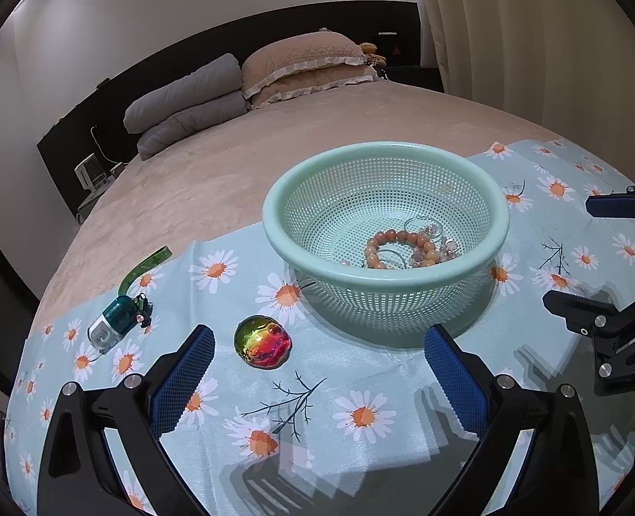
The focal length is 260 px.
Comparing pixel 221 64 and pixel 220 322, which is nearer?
pixel 220 322

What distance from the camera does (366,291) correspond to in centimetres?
14.3

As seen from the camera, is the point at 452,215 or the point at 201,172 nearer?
the point at 452,215

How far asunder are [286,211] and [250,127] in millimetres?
702

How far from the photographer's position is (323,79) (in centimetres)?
109.8

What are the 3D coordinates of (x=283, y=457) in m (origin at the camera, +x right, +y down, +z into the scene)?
(-0.023, 0.136, 0.138)

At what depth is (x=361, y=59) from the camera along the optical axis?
1.02 meters

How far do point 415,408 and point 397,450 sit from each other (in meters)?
0.03

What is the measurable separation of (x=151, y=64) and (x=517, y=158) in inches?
71.43

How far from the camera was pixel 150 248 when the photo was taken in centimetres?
35.9

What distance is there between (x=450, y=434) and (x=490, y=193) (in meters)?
0.19

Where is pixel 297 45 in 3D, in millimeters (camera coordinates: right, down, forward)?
(-103, -1073, 993)

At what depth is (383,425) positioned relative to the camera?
0.475ft

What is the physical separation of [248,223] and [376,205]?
0.543 ft

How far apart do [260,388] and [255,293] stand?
0.10 metres

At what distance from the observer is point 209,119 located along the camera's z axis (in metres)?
1.04

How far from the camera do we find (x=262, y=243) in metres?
0.29

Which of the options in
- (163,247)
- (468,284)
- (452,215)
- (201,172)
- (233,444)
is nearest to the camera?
(233,444)

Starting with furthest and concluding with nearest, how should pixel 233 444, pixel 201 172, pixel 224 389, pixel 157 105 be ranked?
pixel 157 105 > pixel 201 172 > pixel 224 389 > pixel 233 444

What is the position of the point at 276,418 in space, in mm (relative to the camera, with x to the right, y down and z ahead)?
(-30, 117, 161)

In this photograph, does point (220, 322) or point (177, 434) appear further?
point (220, 322)

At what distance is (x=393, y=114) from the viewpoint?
58.4 centimetres

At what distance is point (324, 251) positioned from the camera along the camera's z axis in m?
0.28
